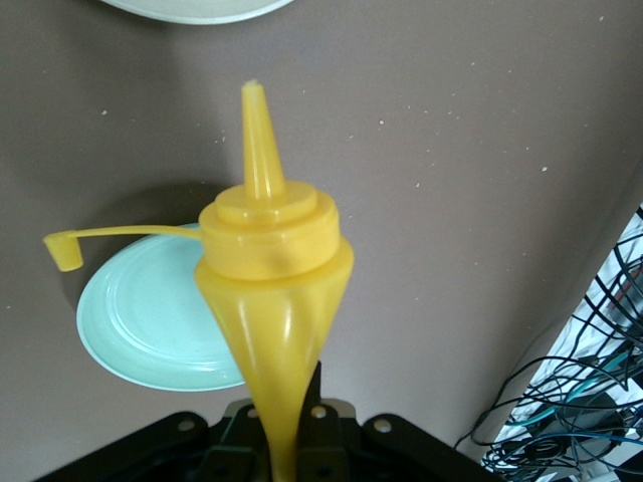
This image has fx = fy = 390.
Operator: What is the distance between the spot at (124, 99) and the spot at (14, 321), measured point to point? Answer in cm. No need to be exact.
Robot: 21 centimeters.
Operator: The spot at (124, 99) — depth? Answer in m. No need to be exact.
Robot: 0.23 meters.
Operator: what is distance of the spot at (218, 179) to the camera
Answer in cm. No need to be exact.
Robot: 28 centimeters.
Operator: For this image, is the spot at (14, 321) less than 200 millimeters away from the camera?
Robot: Nope.
